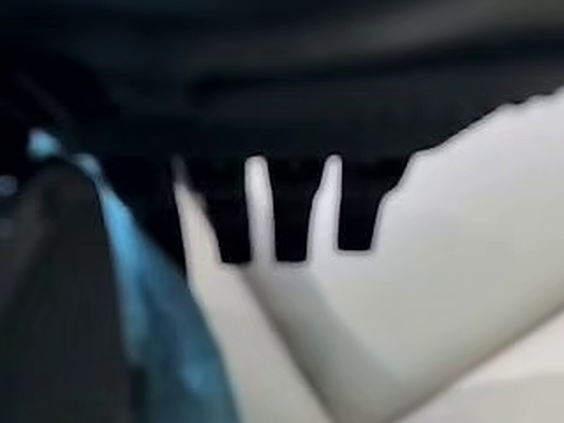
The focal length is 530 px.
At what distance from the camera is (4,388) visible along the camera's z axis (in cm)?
6.4

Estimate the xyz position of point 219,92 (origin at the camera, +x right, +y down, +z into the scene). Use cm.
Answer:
(-0.7, -1.4, 6.5)

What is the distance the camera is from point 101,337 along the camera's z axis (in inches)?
3.24

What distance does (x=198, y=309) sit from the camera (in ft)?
0.409

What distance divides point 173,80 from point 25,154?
22mm

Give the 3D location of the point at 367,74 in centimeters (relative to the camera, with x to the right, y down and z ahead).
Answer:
(1.0, -1.5, 6.3)

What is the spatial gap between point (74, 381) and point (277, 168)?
0.056 meters

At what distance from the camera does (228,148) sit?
3.01 inches

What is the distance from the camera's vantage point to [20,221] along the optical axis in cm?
6.3

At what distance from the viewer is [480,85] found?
0.067m

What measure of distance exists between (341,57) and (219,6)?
0.014 metres

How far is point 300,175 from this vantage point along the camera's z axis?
11.1 centimetres

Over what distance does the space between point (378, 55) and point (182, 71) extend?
21mm

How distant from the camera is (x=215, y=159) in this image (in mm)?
86

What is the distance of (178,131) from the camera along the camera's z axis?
0.071 metres

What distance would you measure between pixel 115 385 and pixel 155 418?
2.2 cm

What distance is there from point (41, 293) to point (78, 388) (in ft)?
0.064

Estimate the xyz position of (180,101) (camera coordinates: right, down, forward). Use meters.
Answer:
(-0.012, -0.013, 0.064)
